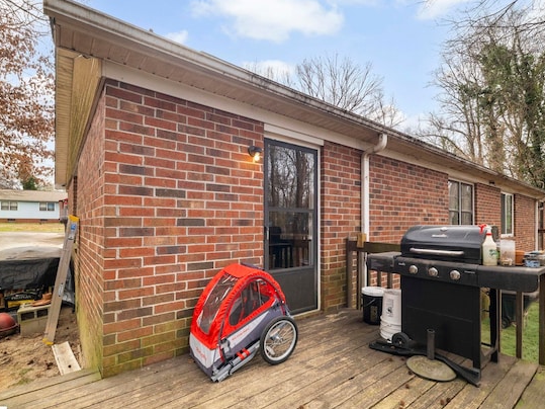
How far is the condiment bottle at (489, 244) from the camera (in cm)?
231.8
